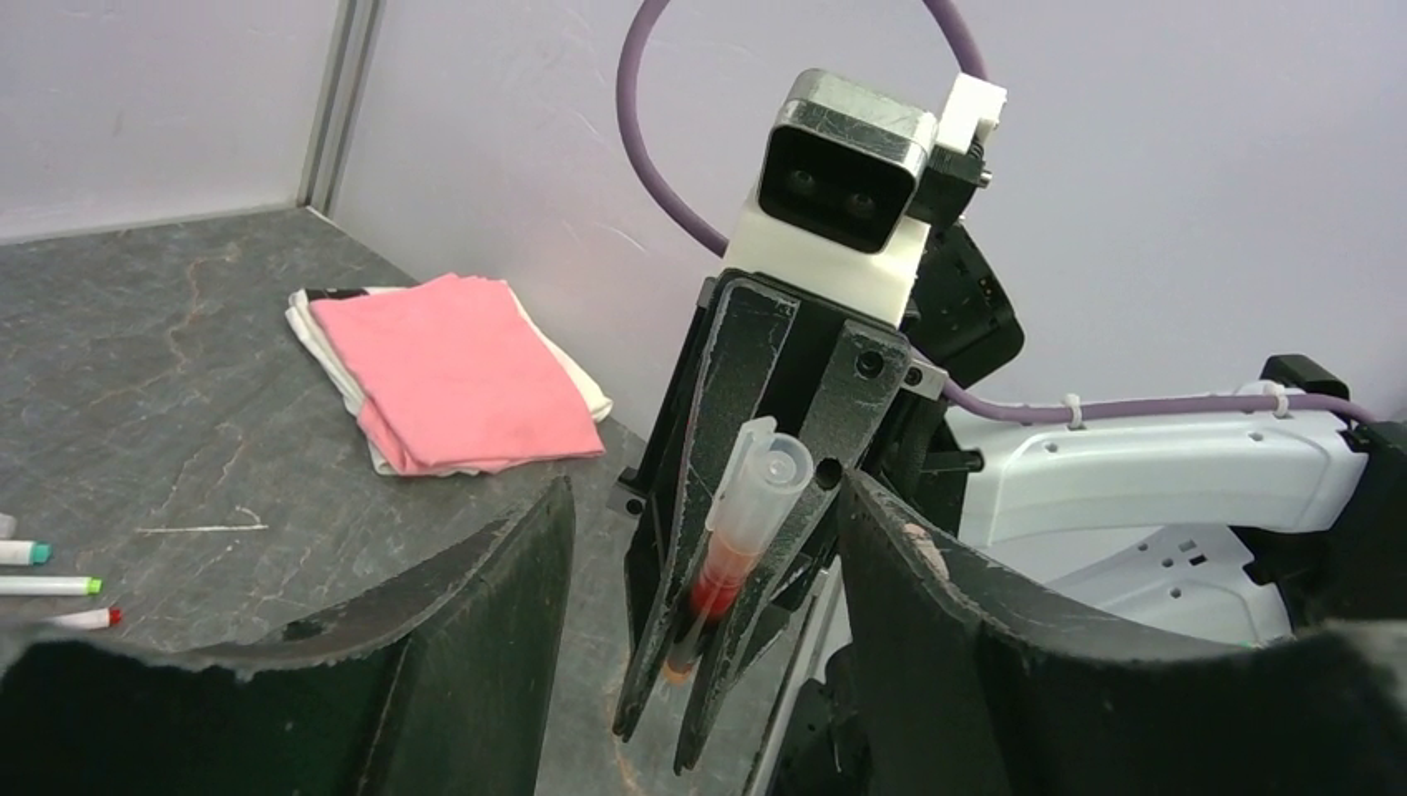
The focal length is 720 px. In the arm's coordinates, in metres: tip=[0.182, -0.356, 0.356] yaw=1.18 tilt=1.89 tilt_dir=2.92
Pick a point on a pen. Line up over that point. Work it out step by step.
Pen: at (37, 587)
Where the gripper would land: below the image
Gap right in the image ~ -0.236 m
Gap up in the image ~ 0.161 m
Image right, in the arm's axes = (cos(yaw), sin(yaw)) = (cos(1.18), sin(1.18)) = (0.381, 0.925)
Image up, in the arm's axes = (-sin(yaw), cos(yaw)) = (-0.925, 0.381)
Move = gap right * image right + gap up * image up = -0.236 * (0.381, 0.925) + 0.161 * (-0.925, 0.381) = (-0.239, -0.157) m
Target = tip + move = (0.182, -0.356) + (-0.239, -0.157) = (-0.057, -0.513) m
Length of the move = sqrt((-0.239)**2 + (-0.157)**2) = 0.286 m
Lined up to begin with (within 0.02 m)? 0.286 >= 0.02, so no
